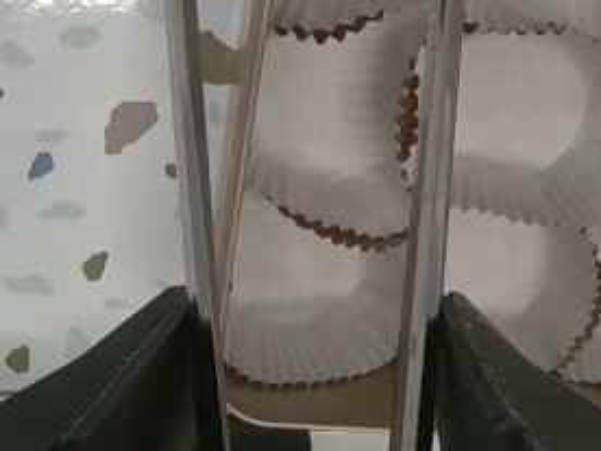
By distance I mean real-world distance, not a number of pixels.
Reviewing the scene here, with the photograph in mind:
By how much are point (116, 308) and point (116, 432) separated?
21.9 cm

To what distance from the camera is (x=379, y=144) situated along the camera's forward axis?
0.282 meters

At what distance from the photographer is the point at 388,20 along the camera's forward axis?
261 mm

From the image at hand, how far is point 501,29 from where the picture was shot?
0.255m

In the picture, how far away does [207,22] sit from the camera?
0.846ft

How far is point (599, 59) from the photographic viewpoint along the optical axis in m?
0.253

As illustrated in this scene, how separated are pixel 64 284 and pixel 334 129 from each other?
0.354 feet

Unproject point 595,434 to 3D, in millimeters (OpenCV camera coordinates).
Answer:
(30, 21, 84)

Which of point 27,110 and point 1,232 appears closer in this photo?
point 27,110

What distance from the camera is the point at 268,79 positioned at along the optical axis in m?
0.267

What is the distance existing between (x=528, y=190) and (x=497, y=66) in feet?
0.140

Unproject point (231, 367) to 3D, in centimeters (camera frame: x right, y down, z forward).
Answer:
(-2.1, 4.4, 27.4)

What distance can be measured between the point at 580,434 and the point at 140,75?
8.17 inches

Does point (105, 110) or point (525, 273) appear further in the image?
point (525, 273)

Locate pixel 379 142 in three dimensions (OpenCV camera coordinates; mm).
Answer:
(27, -28, 281)

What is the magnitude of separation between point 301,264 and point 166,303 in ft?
0.545

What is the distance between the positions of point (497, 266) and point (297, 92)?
3.73 inches

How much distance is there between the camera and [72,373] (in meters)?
0.106

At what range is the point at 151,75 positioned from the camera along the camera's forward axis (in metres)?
0.265

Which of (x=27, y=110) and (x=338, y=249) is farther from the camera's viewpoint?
(x=338, y=249)

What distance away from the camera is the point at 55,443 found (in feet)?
0.278
